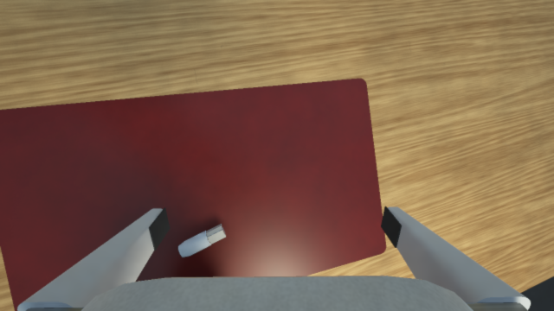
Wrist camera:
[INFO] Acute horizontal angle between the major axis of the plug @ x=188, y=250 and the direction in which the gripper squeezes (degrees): 23
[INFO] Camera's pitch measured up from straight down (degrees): 13
